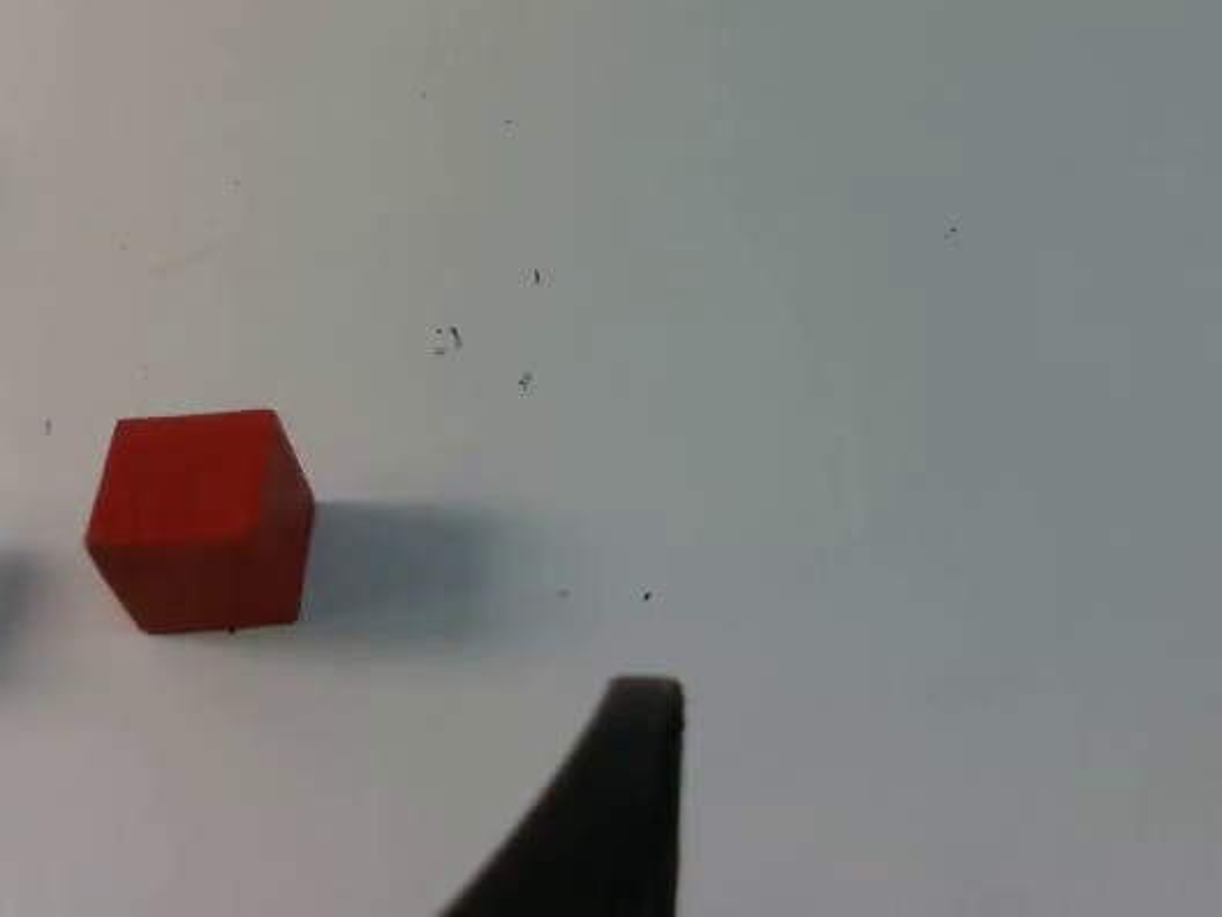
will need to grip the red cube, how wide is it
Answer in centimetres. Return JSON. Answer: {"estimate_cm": 7.1}
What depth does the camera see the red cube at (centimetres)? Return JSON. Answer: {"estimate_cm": 42.1}
